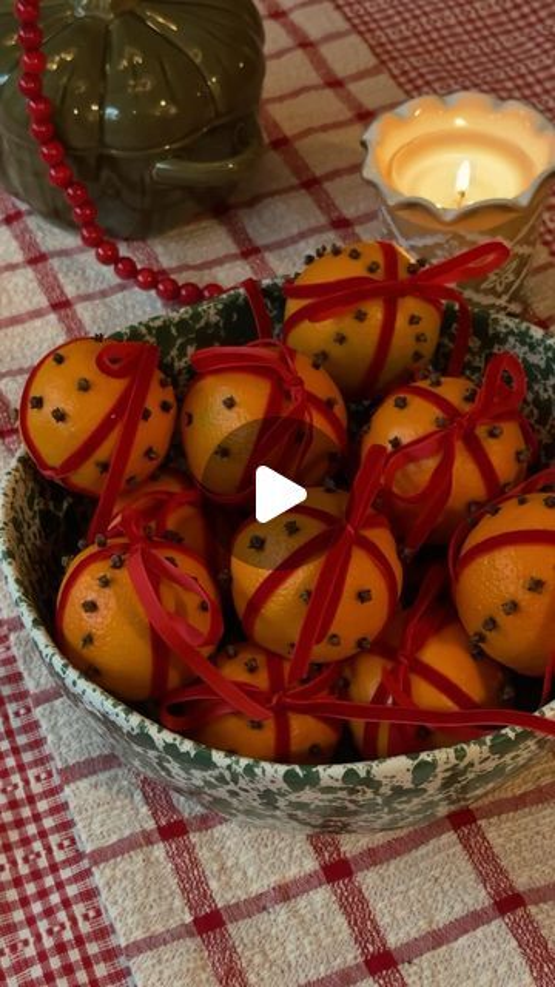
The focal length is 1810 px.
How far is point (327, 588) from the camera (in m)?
0.70
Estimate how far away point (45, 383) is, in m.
0.76
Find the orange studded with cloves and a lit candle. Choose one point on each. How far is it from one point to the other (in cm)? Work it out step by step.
Orange studded with cloves: at (295, 582), depth ≈ 70.5 cm
Lit candle: at (446, 165), depth ≈ 98.9 cm
Gap in the image plane ≈ 23.0 cm
Depth gap = 98.9 - 70.5 = 28.4 cm
Distance = sqrt(gap in the image plane^2 + depth gap^2) = sqrt(23.0^2 + 28.4^2) = 36.5 cm
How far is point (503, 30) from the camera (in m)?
1.18
